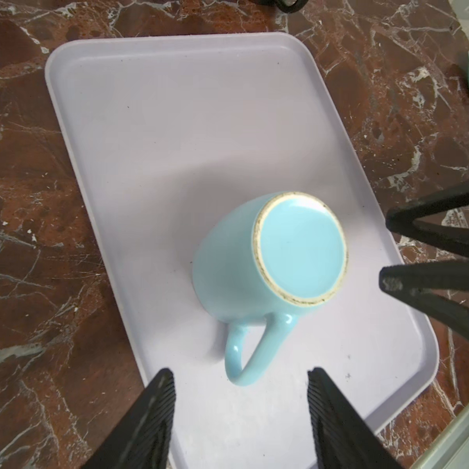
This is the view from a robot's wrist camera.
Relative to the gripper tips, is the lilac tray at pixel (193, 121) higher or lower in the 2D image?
Higher

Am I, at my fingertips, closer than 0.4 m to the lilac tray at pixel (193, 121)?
Yes

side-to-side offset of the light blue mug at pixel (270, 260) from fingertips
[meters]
0.015 m right

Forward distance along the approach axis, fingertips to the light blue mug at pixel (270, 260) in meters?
0.049 m

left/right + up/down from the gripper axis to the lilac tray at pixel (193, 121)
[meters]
0.043 m left / 0.064 m up

